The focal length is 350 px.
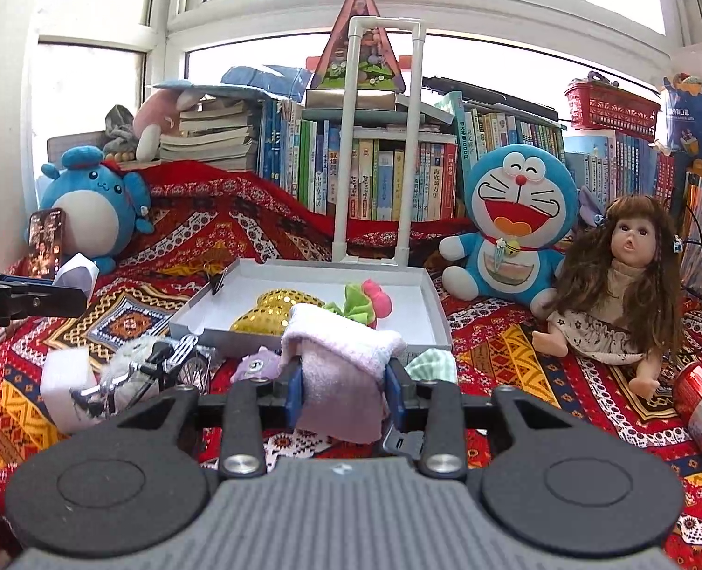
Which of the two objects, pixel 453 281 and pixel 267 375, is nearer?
pixel 267 375

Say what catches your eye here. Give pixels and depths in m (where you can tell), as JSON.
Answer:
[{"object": "pink towel", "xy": [344, 352], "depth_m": 0.131}, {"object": "green-and-pink scrunchie", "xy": [355, 303], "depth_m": 0.362}, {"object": "doll", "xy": [619, 282], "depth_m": 0.338}, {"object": "blue plush", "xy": [92, 208], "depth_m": 0.471}, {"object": "phone", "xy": [45, 243]}, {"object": "small purple plush", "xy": [258, 364], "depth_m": 0.291}]

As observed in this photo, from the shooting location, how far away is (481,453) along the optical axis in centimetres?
24.1

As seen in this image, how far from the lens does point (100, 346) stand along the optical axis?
0.333 meters

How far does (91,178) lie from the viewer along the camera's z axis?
1.555 ft

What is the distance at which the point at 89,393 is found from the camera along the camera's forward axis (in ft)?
0.461

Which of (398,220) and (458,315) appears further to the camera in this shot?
(398,220)

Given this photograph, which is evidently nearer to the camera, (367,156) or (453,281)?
(453,281)

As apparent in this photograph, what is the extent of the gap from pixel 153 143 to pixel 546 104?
0.831 meters

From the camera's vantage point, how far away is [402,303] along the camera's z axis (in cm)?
48.2

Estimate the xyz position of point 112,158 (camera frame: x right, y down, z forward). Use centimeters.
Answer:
(-49.2, -26.1, 56.0)

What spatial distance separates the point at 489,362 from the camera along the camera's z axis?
357mm

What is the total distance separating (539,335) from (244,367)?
12.48 inches

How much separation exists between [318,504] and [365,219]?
597mm

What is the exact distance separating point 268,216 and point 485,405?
0.558 metres

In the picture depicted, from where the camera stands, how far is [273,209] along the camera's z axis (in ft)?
1.915

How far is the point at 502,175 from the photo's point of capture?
423 mm

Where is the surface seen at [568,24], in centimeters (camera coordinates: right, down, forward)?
(49.8, -58.5, 49.7)
